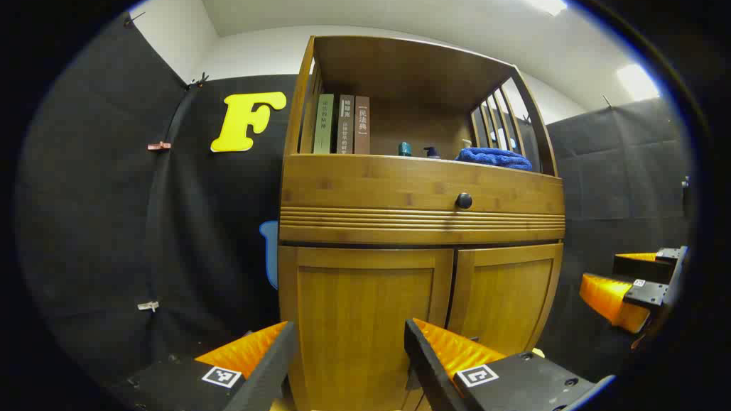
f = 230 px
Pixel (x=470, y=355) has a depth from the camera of 8.2 centimetres.
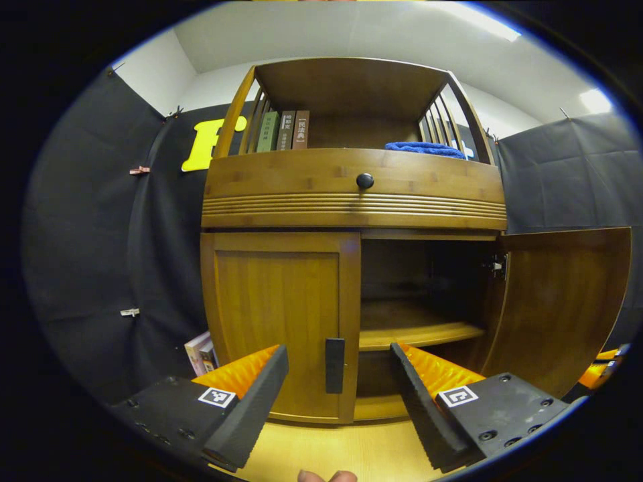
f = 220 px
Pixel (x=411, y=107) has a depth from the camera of 59.3 centimetres.
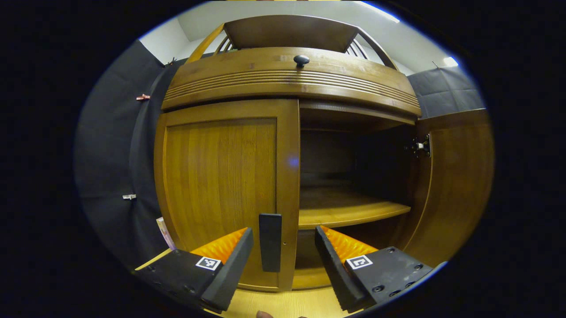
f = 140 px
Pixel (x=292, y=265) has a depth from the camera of 20.4 centimetres.
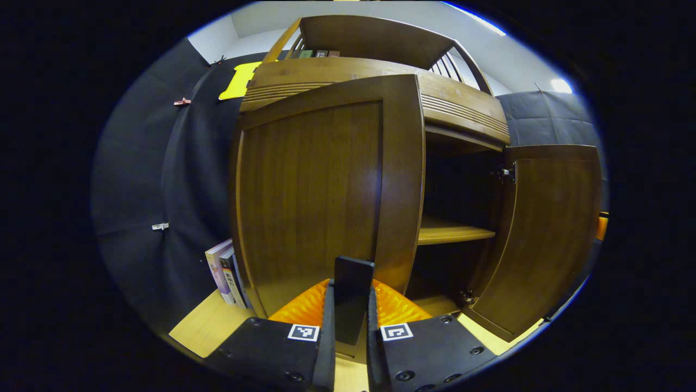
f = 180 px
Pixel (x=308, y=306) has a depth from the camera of 8.9 centimetres.
